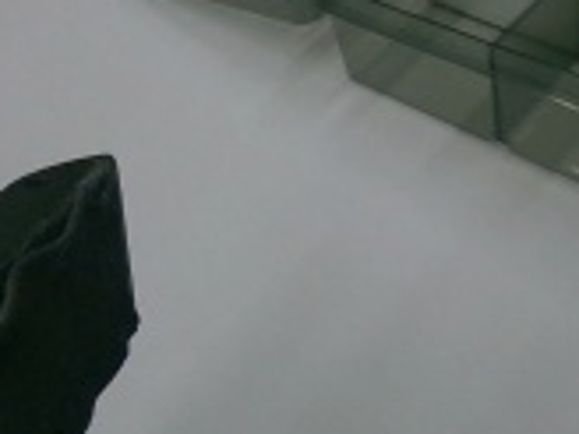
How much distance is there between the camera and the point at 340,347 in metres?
0.20

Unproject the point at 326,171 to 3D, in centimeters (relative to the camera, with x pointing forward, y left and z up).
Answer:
(24.2, -1.2, 1.4)

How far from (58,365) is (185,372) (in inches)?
4.96

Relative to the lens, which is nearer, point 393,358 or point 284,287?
point 393,358

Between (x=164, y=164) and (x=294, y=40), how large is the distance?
0.07 metres

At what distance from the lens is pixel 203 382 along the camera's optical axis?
0.674 ft

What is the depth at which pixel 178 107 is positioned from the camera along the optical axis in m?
0.28

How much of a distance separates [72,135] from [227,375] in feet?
0.40

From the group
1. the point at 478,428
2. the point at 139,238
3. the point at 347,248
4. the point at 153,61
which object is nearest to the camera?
the point at 478,428

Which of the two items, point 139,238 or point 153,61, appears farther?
point 153,61

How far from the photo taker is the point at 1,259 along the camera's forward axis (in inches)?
3.12

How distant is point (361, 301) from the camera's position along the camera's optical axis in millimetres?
208

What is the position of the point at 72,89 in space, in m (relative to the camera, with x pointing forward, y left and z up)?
(0.299, 0.080, 0.048)

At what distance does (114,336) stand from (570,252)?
142mm

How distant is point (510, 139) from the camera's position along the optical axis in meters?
0.22

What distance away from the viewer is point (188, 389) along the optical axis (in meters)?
0.20

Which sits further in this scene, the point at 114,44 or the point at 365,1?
the point at 114,44

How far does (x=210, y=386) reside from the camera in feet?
0.67

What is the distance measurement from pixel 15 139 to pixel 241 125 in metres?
0.09

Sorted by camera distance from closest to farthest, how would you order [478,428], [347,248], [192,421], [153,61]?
[478,428]
[192,421]
[347,248]
[153,61]

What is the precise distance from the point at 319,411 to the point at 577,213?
0.295 feet

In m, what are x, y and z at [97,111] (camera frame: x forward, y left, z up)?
(0.288, 0.069, 0.038)

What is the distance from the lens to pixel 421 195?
0.740 ft
